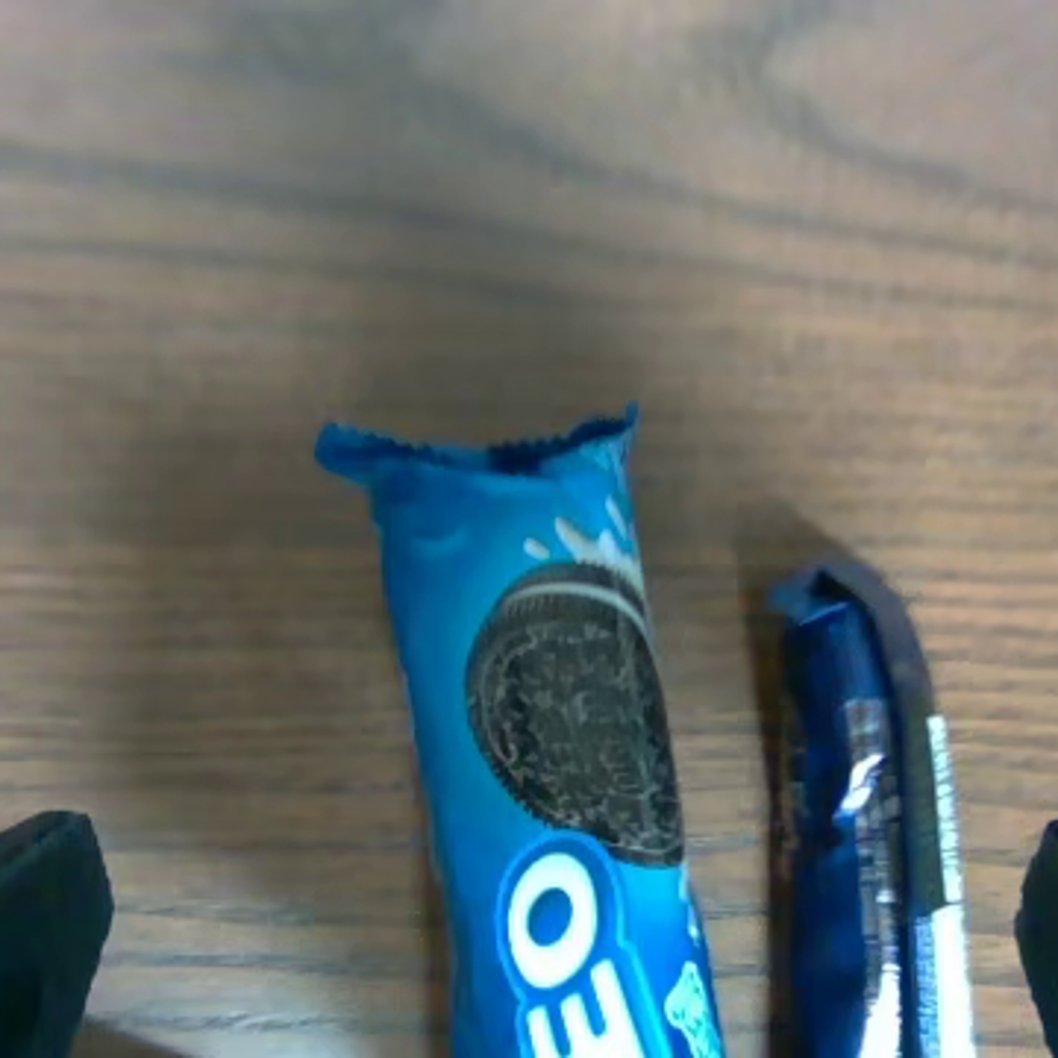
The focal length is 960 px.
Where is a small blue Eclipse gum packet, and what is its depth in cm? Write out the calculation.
Location: (874, 847)
Endpoints: (786, 816), (953, 804)
Span in pixels = sqrt((953 - 786)^2 + (816 - 804)^2) = 167 px
Physical span: about 2.8 cm
Depth = focal length * physical span / span in pixels = 960 * 2.8 / 167 = 16.1 cm
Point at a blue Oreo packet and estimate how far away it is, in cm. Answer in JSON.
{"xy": [506, 518], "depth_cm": 14.2}
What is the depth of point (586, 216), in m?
0.203
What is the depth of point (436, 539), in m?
0.143
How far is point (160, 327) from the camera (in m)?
0.186
